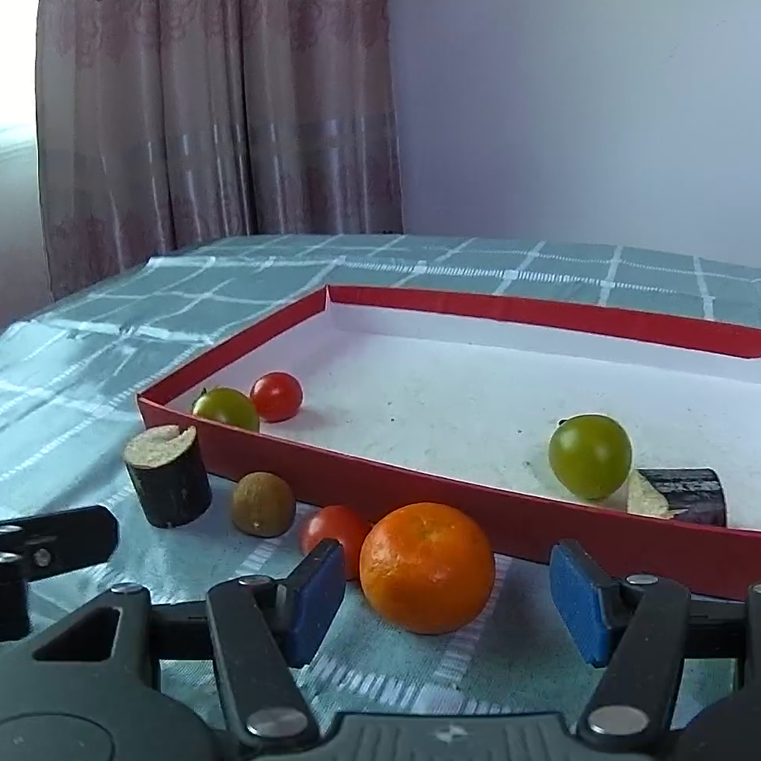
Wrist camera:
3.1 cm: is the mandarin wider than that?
Yes

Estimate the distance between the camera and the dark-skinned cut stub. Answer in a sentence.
The depth of the dark-skinned cut stub is 21.8 cm.

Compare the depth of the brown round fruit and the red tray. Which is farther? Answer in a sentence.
Between the brown round fruit and the red tray, the object deeper in the scene is the brown round fruit.

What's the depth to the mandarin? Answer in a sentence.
The distance from the camera to the mandarin is 17.0 cm.

